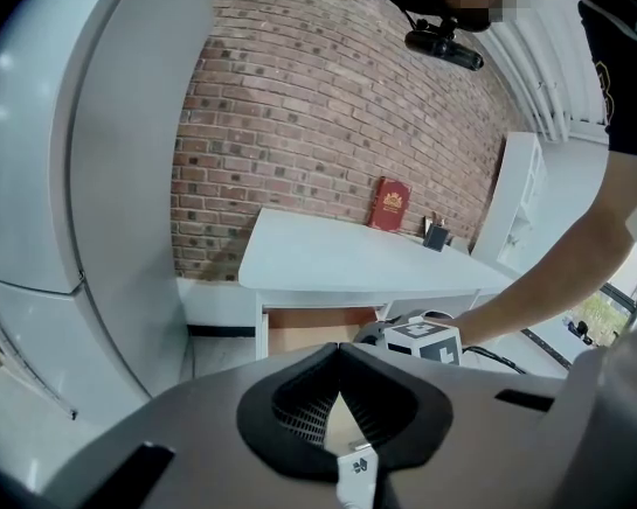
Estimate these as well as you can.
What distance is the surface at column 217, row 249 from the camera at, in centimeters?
approx. 77.3 centimeters
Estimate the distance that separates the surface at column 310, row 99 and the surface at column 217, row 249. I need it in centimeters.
approx. 77.0 centimeters
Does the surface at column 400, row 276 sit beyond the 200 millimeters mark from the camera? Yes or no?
yes
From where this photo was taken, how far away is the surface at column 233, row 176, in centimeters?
approx. 67.0 centimeters
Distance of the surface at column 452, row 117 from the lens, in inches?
approx. 30.7 inches
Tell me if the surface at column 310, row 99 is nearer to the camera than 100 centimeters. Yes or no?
yes
